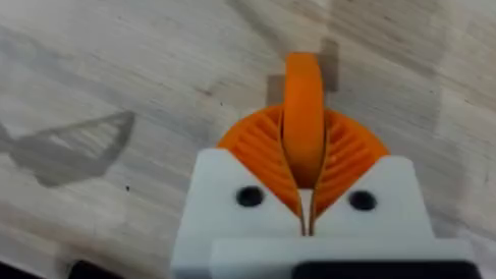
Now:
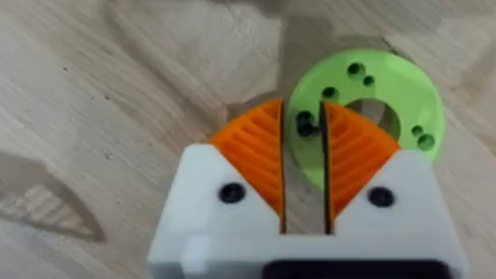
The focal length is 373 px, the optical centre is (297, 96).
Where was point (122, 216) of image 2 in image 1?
[113, 19]
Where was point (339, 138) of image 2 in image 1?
moved
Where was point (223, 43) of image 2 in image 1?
out of view
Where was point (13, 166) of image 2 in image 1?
out of view
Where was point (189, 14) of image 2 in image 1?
out of view
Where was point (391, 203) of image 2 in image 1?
on the gripper
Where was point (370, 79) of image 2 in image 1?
out of view
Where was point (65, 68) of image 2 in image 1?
out of view
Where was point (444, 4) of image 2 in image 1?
out of view
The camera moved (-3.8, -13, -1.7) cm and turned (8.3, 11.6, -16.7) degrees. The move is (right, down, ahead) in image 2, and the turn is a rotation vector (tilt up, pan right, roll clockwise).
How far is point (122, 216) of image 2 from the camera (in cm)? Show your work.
Same point in image 1: (113, 19)
Lens distortion: small
Without the rotation = (113, 19) rotated by (-8.3, -11.6, 16.7) degrees = (43, 2)
Disparity in y = 2 − 216 = -214 px
Pixels from centre = 2 − 96 = -94 px
Depth = (focal length × move down − pixels from centre × move ahead) ÷ disparity = (373 × (-13) − (-94) × (-1.7)) ÷ (-214) = (-4849 − 159.8) ÷ (-214) = -5008.8 ÷ (-214) = 23.4 cm
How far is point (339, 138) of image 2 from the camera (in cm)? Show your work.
Same point in image 1: it moved, so can't triangulate
Depth by eye ≈ 17.1 cm
